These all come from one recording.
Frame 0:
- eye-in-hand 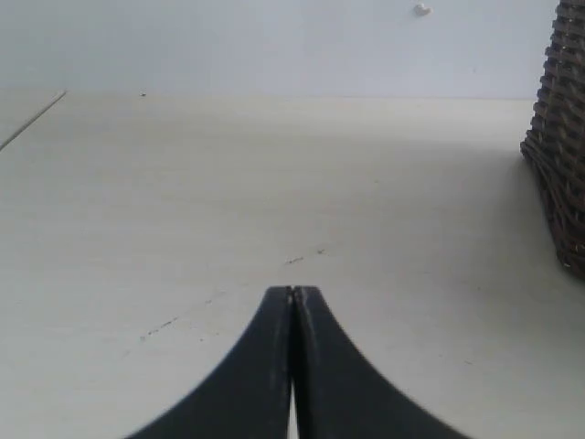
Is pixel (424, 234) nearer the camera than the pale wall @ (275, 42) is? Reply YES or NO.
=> YES
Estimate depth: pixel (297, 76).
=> 65.6 centimetres
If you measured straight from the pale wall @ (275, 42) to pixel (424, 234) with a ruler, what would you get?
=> 36.5 centimetres
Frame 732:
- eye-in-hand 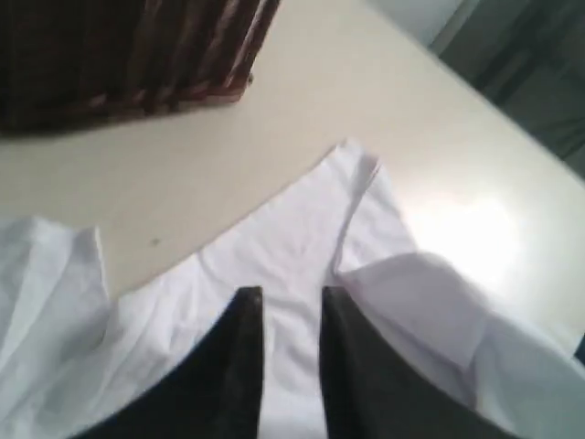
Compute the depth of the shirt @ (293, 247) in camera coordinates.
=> 42.8 centimetres
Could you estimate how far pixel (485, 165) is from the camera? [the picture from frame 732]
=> 68.7 centimetres
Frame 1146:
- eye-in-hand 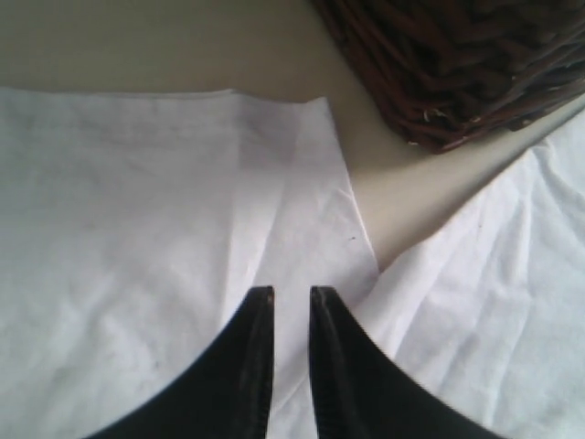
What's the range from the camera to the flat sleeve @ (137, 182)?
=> 19.3 centimetres
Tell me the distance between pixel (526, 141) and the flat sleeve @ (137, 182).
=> 18.3 centimetres
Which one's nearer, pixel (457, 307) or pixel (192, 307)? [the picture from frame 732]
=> pixel (192, 307)
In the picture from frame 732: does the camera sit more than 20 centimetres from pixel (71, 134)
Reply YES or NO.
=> YES
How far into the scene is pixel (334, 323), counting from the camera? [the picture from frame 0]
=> 9.3 centimetres
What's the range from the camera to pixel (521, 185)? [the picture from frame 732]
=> 68.8 centimetres
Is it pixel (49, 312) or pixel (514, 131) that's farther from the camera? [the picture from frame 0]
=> pixel (514, 131)
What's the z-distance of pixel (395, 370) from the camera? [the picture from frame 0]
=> 29.0 centimetres
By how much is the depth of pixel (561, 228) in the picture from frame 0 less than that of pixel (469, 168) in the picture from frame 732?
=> 26.6 centimetres
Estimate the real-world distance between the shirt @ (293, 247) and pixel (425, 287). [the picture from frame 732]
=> 13.1 centimetres
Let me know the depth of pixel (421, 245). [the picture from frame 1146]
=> 19.3 centimetres
